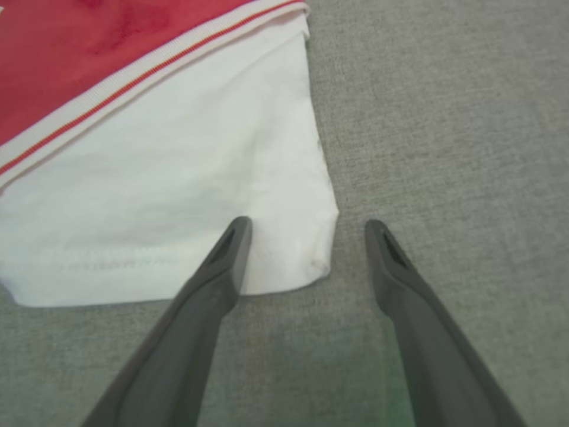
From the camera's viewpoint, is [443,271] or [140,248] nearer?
[443,271]

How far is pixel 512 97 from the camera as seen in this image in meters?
0.10

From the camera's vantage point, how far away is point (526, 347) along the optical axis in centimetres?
7.8

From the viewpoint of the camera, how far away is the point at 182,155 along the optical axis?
11.2 cm

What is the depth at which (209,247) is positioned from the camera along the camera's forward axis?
105 millimetres

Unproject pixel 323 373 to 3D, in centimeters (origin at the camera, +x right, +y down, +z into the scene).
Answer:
(1.1, 4.7, 8.4)

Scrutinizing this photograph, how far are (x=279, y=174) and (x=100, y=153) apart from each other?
0.233 feet

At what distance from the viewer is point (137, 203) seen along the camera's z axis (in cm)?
10.6

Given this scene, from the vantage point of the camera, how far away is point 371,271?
87mm

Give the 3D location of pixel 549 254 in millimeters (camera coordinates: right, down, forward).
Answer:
(83, 13, 82)

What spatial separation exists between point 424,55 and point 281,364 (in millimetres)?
125

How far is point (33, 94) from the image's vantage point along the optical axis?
0.13 m

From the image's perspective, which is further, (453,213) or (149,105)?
(149,105)

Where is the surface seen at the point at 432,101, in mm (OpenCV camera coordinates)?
(55, -42, 102)

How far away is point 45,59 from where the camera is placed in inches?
5.06

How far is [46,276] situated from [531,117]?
181 millimetres

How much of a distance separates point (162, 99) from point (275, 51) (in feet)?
0.17

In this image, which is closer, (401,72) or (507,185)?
(507,185)

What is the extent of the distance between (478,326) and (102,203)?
0.13m

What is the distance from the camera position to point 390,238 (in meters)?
0.09

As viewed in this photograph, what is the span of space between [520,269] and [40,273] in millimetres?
163
